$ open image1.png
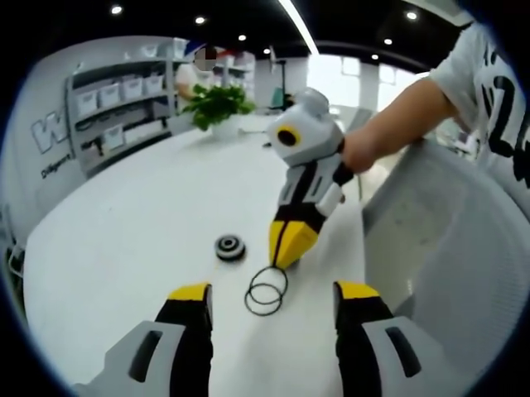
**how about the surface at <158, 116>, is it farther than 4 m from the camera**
no

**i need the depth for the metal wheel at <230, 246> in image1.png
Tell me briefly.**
Roughly 0.228 m.

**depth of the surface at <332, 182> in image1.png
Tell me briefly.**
0.163 m, roughly.

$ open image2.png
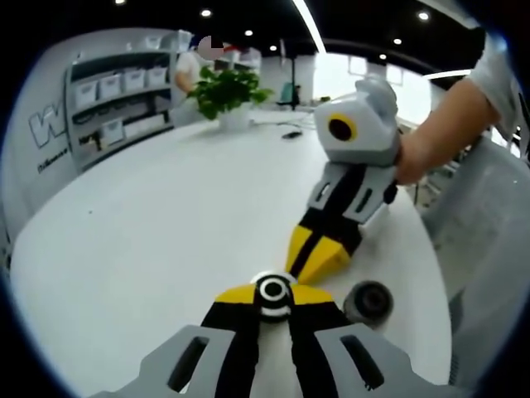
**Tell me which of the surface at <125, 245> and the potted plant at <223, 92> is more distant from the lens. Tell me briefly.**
It would be the potted plant at <223, 92>.

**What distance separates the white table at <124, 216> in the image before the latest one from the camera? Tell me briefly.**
0.313 m from the camera.

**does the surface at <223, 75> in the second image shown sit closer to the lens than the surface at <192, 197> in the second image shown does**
no

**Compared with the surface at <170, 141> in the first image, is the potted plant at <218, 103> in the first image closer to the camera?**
yes

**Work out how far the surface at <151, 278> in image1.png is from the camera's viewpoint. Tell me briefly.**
0.193 m from the camera.

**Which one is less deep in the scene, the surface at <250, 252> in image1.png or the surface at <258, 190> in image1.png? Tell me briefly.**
The surface at <250, 252> in image1.png is in front.

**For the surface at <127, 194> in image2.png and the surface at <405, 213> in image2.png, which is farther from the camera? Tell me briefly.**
The surface at <127, 194> in image2.png lies farther out.

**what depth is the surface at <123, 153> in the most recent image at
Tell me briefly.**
About 0.620 m.

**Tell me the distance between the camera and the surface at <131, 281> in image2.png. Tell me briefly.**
I'd say 0.128 m.

